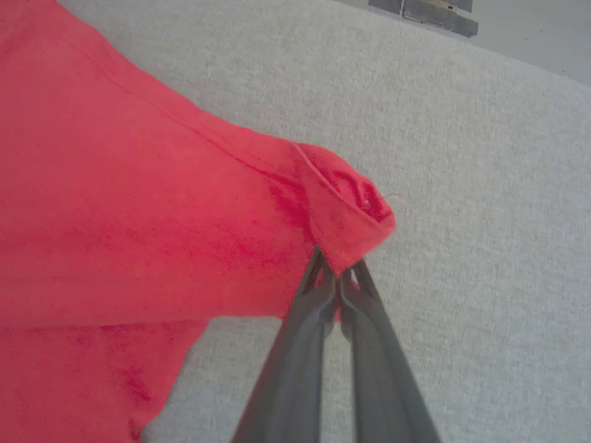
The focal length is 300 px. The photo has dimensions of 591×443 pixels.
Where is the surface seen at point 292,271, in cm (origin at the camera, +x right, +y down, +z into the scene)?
(-0.1, 2.9, 17.7)

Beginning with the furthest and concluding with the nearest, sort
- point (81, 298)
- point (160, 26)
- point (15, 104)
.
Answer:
point (160, 26) > point (15, 104) > point (81, 298)

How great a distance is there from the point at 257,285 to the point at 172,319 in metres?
0.049

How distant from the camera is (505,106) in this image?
21.8cm

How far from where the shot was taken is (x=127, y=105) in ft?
0.651

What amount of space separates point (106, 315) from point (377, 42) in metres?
0.259

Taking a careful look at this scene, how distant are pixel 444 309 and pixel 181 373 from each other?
0.527ft

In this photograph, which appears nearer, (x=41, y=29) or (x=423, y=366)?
(x=423, y=366)

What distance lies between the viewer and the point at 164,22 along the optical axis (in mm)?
225

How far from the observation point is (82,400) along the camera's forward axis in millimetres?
168

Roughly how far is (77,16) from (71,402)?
251 millimetres

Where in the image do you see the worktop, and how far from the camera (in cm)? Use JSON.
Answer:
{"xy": [516, 215], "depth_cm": 19.7}

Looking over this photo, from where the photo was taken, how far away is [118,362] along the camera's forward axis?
0.173 metres

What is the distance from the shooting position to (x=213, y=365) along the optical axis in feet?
0.583

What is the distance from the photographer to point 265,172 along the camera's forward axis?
0.611ft

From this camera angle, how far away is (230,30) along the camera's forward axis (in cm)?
22.5

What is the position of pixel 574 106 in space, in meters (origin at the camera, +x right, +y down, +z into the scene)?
(0.229, -0.095, 0.223)
